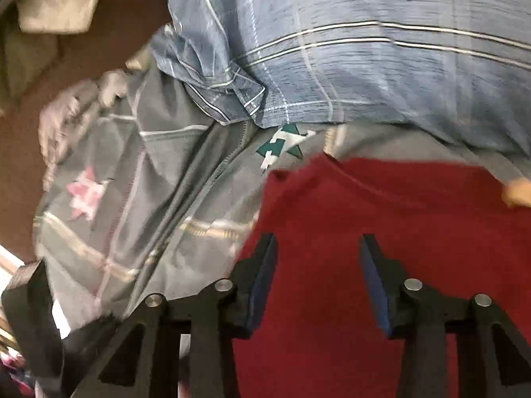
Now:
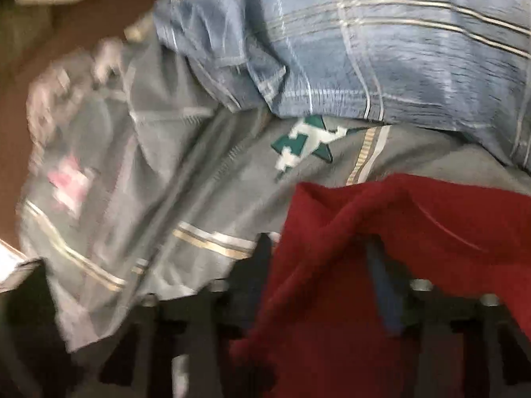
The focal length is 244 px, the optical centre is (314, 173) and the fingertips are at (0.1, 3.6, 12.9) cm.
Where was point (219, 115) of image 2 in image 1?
[213, 129]
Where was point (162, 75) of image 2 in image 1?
[163, 98]
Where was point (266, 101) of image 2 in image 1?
[250, 115]
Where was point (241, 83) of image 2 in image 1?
[229, 102]
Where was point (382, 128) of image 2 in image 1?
[339, 126]
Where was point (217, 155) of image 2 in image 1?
[213, 162]
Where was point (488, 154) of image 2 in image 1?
[430, 136]
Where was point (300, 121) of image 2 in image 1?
[279, 129]
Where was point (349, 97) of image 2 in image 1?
[316, 106]
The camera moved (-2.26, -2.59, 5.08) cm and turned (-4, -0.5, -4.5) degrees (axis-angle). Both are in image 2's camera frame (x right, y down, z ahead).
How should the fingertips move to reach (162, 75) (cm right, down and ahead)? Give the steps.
Match in image 1: (163, 98)
Lens distortion: too large to triangulate
Depth ≈ 23.2 cm
Right of the camera ≈ -18.2 cm
Down from the camera ≈ -11.7 cm
Offset = (right, down, depth) - fingertips = (-18.2, -11.7, 23.2) - (0.1, 3.6, 12.9) = (-18.3, -15.3, 10.3) cm
Would closing now pinch that exact spot? no
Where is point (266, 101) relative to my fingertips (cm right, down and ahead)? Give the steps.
Match in image 1: (250, 115)
Lens distortion: small
With the camera's turn undone = (250, 115) rotated by (4, 0.5, 4.5) degrees = (257, 92)
Parallax in x = 257 - 266 = -9 px, too small to triangulate
Depth ≈ 26.8 cm
Right of the camera ≈ -5.6 cm
Down from the camera ≈ -8.3 cm
Offset = (right, down, depth) - fingertips = (-5.6, -8.3, 26.8) - (0.1, 3.6, 12.9) = (-5.7, -11.9, 13.9) cm
Would closing now pinch that exact spot? no
